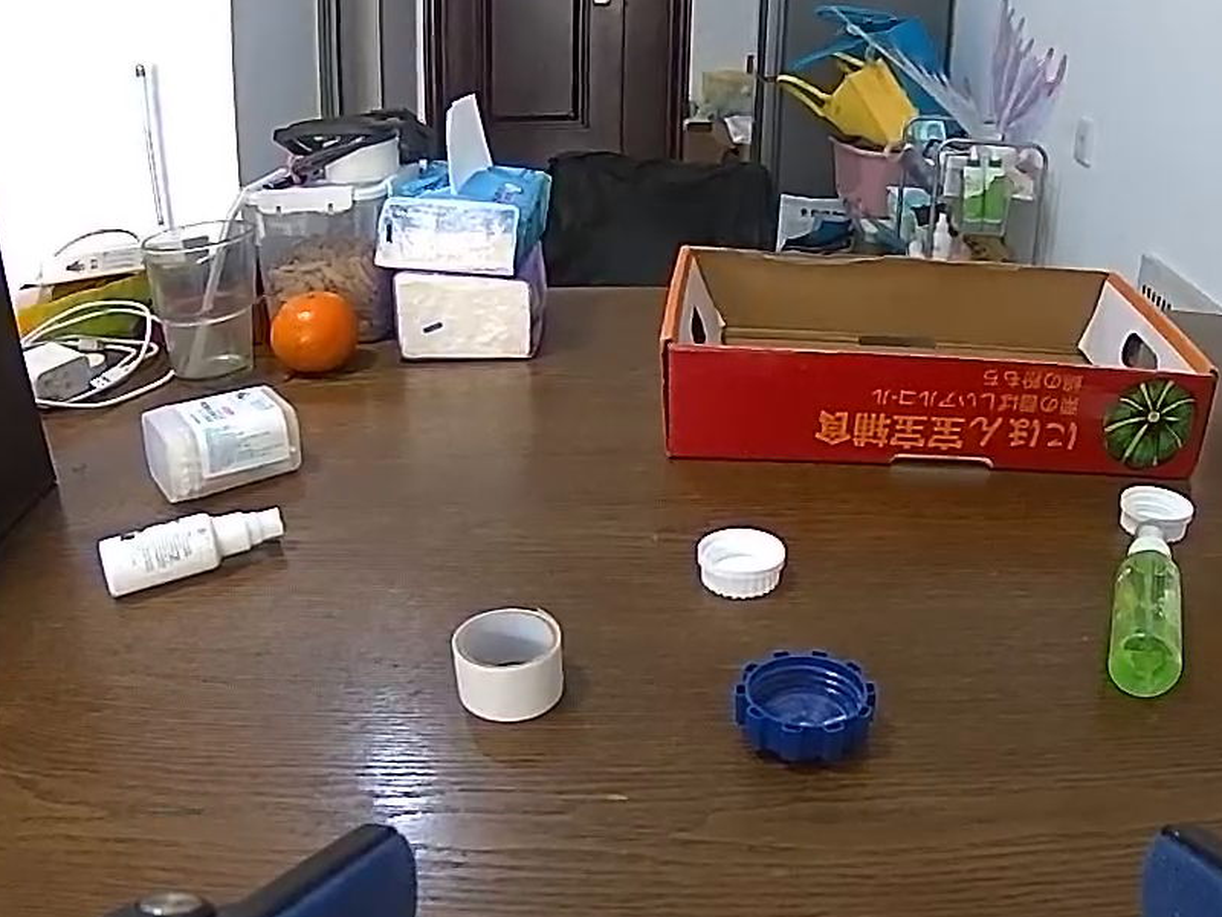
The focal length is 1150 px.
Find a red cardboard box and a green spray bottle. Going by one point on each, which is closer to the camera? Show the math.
Red cardboard box: pixel (924, 421), depth ≈ 64.9 cm
Green spray bottle: pixel (1147, 616), depth ≈ 48.4 cm
Depths: 48.4 < 64.9
Answer: green spray bottle
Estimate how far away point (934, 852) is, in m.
0.392
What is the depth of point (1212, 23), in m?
1.558
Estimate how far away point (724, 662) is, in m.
0.486
